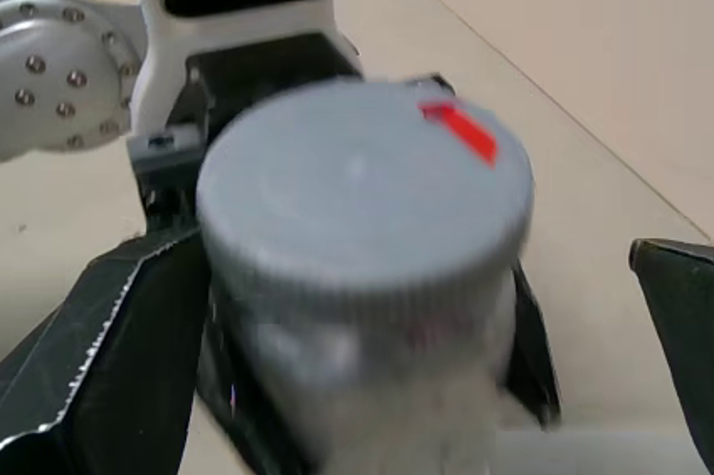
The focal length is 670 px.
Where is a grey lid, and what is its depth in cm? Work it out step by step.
Pixel: (345, 205)
Edges: (197, 198), (531, 198)
Apparent size = 531 − 197 = 334 px
Real size ≈ 4.6 cm
Depth = focal length × real size ÷ apparent size = 670 × 4.6 ÷ 334 = 9.2 cm
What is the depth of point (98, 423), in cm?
6.2
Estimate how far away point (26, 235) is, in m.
0.362
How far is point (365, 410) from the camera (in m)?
0.092
